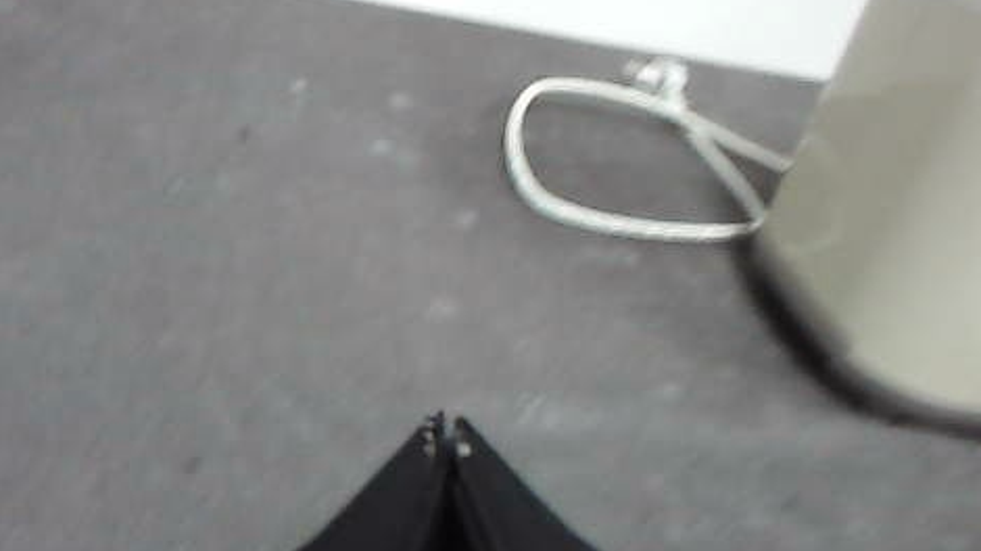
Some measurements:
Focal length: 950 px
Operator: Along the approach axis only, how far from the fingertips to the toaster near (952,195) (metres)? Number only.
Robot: 0.235
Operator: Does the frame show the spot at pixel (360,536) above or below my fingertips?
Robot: below
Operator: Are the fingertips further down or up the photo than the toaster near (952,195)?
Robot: down
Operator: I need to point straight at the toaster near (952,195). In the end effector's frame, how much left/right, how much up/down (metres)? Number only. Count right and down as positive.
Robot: [0.194, 0.033]
